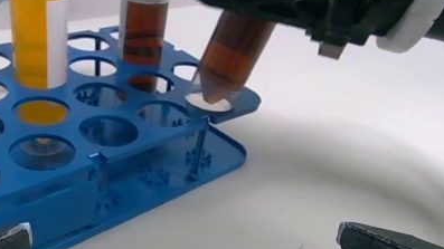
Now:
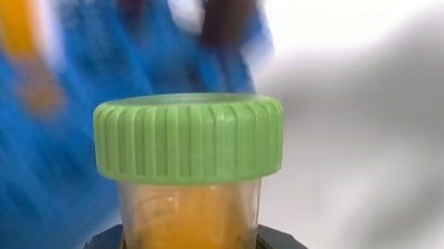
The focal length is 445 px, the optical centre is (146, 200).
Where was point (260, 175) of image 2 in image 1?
moved
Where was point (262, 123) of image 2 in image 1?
moved
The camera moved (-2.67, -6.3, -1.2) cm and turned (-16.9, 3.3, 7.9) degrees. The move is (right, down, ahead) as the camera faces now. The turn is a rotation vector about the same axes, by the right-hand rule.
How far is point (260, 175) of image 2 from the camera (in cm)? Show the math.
Match in image 1: it moved, so can't triangulate
Depth ≈ 7.0 cm
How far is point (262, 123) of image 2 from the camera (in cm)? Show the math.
Match in image 1: it moved, so can't triangulate
Depth ≈ 6.9 cm
